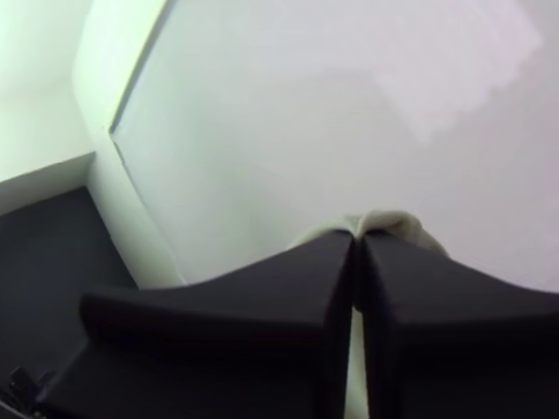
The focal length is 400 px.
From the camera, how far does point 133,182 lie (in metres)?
1.321

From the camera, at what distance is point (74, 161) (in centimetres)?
155.6

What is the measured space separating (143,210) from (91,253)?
2.006 feet

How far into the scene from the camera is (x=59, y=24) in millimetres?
1168

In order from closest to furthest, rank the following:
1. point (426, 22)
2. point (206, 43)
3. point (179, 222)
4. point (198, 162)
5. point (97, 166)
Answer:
point (426, 22), point (206, 43), point (198, 162), point (179, 222), point (97, 166)

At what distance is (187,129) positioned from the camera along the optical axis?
98.2 centimetres

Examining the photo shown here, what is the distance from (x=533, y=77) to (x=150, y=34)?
93.2 cm

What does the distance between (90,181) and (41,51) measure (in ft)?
2.051

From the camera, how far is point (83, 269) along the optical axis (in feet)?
5.575

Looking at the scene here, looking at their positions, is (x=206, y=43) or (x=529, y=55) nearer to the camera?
(x=529, y=55)

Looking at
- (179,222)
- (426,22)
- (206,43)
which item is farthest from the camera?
(179,222)

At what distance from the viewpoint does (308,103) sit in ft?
2.302

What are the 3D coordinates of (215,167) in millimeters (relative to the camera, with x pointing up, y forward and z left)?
(97, 959, 157)

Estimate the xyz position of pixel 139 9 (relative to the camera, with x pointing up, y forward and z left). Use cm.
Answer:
(53.2, 97.3, 42.4)

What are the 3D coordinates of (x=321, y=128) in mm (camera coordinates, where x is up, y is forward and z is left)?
(146, 704, -75)

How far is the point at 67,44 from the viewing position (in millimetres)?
1282

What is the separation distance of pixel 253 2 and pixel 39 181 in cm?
137.6

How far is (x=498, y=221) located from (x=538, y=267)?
0.106 metres

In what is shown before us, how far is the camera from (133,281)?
5.681ft

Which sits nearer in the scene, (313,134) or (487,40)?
(487,40)

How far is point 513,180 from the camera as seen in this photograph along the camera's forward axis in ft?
1.665

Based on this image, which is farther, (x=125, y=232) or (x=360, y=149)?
(x=125, y=232)

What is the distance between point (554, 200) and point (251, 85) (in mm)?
603
